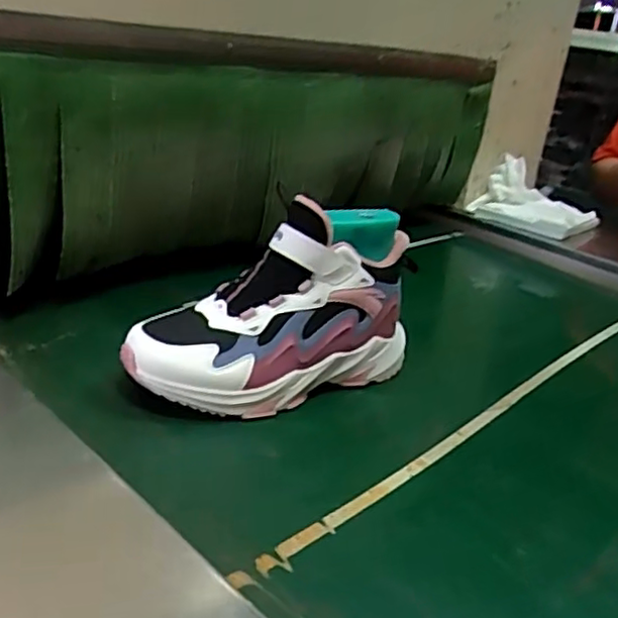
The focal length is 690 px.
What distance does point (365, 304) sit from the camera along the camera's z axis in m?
0.59

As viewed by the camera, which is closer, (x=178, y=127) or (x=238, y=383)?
(x=238, y=383)

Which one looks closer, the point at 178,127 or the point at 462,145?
the point at 178,127

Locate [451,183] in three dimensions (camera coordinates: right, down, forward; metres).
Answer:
(0.228, -0.201, 1.098)

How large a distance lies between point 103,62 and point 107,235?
0.17m

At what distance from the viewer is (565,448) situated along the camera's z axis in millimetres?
580

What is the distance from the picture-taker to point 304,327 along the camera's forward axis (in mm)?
567

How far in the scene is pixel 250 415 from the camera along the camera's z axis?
0.55 meters

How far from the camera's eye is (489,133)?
1096mm

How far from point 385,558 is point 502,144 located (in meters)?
0.87

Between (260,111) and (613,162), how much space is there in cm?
84.9

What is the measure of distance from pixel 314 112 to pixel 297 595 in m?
0.57

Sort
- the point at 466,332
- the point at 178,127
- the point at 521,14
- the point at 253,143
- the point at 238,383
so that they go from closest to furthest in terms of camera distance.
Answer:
the point at 238,383 → the point at 178,127 → the point at 253,143 → the point at 521,14 → the point at 466,332

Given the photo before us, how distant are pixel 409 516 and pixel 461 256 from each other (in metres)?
0.71

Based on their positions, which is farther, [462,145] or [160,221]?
[462,145]

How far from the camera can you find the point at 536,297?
42.60 inches

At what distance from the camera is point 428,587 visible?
16.08 inches

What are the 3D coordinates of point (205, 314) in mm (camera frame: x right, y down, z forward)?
(-84, 5, 559)

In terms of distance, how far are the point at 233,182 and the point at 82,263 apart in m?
0.20

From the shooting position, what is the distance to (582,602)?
0.41 metres

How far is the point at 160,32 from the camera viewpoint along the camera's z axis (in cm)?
62.8

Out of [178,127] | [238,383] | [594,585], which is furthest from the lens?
[178,127]

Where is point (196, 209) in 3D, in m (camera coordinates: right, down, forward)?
(-0.125, -0.110, 0.763)
